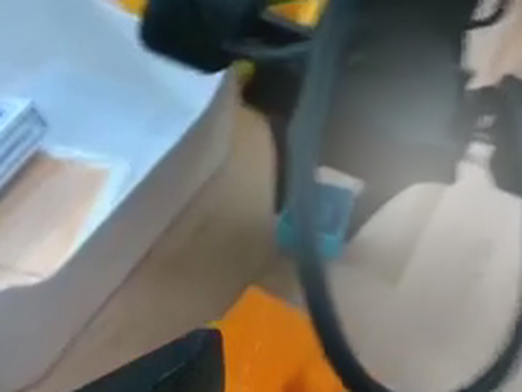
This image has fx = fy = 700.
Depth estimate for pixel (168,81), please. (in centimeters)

39.1 centimeters.

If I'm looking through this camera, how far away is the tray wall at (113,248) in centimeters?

31.0 centimeters.

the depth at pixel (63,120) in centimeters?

39.6 centimeters.

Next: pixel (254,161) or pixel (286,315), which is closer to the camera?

Pixel (286,315).

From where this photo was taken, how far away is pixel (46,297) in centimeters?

27.8 centimeters.

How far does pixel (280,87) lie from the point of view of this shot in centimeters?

29.0 centimeters.

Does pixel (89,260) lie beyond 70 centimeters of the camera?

No.

